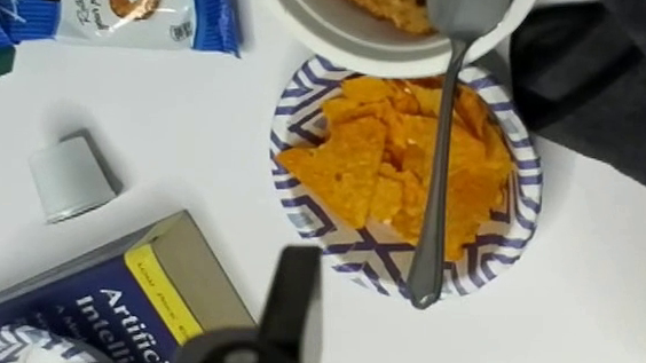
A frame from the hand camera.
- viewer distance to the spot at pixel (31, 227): 0.625 meters
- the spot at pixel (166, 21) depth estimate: 0.471 meters
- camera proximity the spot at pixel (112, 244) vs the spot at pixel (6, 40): the spot at pixel (6, 40)
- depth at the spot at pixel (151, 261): 0.523 meters
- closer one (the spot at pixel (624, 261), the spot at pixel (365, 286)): the spot at pixel (624, 261)
